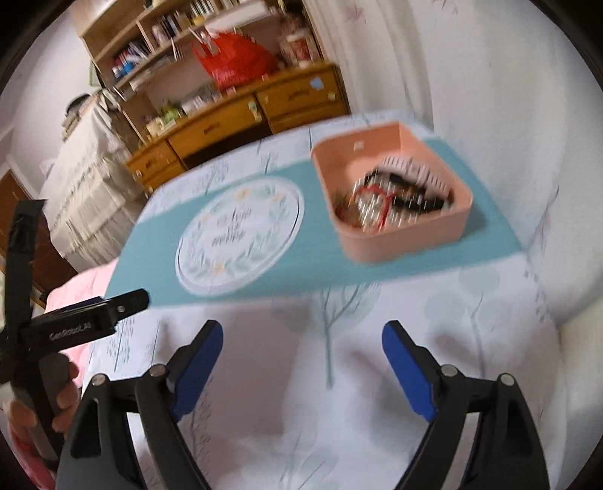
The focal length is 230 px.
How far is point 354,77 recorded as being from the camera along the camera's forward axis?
1.576 ft

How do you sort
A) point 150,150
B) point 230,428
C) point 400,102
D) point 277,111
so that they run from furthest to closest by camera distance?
point 150,150 → point 277,111 → point 400,102 → point 230,428

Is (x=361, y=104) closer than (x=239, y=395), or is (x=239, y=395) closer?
(x=239, y=395)

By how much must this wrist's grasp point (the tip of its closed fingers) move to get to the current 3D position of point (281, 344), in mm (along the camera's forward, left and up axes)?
(60, 19, -37)

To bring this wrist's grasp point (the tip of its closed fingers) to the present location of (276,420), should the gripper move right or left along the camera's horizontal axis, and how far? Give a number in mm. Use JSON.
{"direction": "left", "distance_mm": 22}

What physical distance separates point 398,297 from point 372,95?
61.0cm

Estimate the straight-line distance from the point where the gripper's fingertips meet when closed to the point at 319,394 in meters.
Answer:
0.072

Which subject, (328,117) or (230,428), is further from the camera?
(328,117)

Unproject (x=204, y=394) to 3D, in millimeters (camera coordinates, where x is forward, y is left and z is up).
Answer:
(179, 94, -129)

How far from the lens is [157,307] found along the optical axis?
0.267 m

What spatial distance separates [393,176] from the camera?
20.5cm

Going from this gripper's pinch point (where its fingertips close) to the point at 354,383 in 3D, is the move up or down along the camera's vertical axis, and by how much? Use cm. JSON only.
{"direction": "down", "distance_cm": 5.6}

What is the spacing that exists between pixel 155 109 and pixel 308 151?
5.054 ft

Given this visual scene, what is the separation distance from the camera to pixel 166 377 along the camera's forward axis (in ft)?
0.219

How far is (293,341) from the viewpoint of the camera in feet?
0.616

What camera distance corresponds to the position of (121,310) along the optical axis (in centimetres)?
12.6

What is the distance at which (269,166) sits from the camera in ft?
1.229

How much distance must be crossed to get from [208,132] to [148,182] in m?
0.506

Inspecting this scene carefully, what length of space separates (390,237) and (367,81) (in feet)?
1.868

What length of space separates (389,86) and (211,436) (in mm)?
755

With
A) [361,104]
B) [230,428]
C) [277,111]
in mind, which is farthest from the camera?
[277,111]

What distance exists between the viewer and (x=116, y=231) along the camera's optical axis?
46.54 inches

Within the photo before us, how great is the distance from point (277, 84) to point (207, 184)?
64.2 cm

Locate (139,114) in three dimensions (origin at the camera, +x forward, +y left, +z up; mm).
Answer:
(977, 1050, 932)

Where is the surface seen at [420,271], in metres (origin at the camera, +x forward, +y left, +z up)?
(0.185, -0.104, -0.011)

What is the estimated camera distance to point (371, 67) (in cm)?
43.3

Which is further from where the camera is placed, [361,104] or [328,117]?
[328,117]
